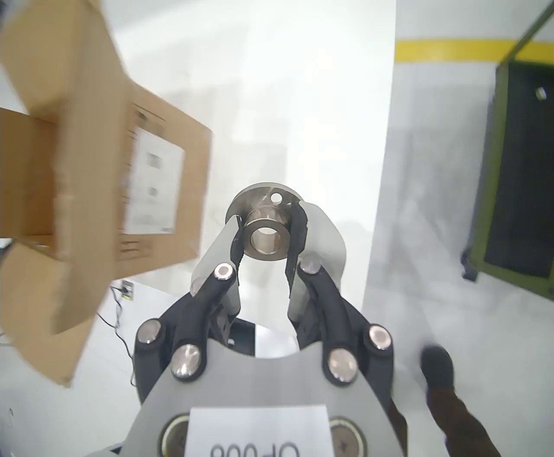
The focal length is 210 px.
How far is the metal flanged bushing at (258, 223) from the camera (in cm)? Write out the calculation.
Actual size ≈ 5.0 cm
Endpoints: (250, 256), (270, 182)
Size in the image = √((270 - 250)² + (256 - 182)²) = 77 px
Depth = focal length · actual size / size in the image = 210 · 5.0 / 77 = 13.6 cm
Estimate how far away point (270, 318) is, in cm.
33.4
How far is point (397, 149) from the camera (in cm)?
78.8
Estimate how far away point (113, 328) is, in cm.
138.5
